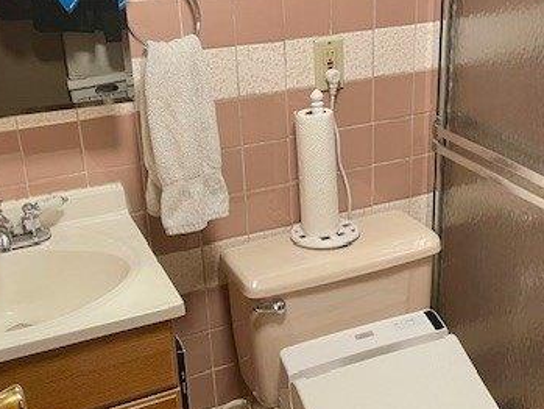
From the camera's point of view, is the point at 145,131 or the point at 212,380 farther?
the point at 212,380

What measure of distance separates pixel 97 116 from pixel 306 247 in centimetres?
53

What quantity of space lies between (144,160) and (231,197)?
0.79 feet

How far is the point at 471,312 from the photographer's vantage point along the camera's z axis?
74.6 inches

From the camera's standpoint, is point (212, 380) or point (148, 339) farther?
point (212, 380)

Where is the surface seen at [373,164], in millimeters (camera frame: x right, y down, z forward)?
(251, -98, 1831)

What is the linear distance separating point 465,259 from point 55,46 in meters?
1.09

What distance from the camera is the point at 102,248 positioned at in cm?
148

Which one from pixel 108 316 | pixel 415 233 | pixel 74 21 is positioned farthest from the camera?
pixel 415 233

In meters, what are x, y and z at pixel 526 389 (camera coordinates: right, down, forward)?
(0.60, 0.44, 1.74)

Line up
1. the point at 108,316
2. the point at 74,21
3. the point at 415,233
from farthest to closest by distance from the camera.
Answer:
1. the point at 415,233
2. the point at 74,21
3. the point at 108,316

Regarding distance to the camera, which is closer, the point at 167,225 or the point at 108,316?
the point at 108,316

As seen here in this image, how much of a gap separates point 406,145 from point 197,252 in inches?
22.9

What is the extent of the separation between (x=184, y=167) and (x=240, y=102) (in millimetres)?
230

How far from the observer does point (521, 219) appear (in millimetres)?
1613

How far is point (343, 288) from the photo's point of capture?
5.45 ft

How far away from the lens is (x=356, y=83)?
174 cm

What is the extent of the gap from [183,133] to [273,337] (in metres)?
0.49

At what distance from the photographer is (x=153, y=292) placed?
1293 millimetres

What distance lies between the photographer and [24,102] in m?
1.47

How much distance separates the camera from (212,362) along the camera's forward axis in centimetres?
185

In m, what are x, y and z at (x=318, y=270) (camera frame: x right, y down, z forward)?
(0.10, 0.14, 1.61)

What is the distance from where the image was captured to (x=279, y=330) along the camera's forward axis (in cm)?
164
